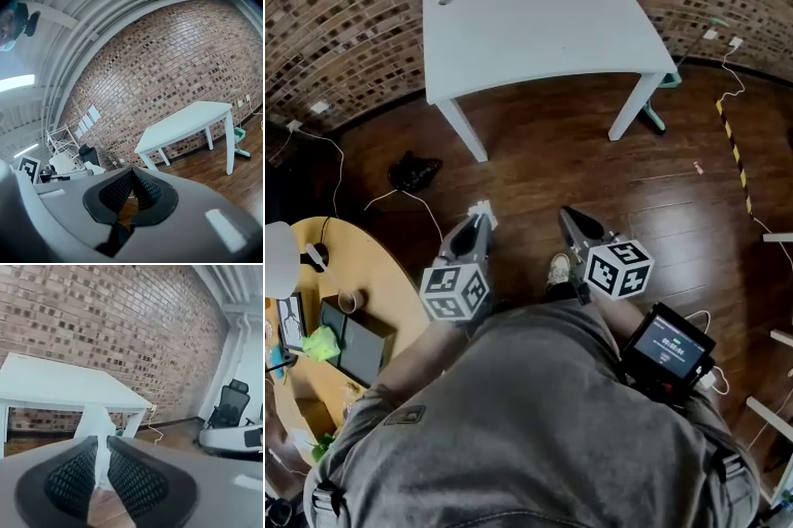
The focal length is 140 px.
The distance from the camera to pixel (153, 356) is 1611 mm.
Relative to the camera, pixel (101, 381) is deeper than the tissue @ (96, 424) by 822 mm.
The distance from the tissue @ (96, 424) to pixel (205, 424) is 3526 mm.
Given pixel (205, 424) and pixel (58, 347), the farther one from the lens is pixel (205, 424).
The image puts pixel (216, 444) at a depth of 175 mm.
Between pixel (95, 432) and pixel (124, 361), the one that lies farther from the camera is pixel (124, 361).
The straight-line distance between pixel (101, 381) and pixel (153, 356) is 883 mm.
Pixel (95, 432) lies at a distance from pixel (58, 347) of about 1020 mm.
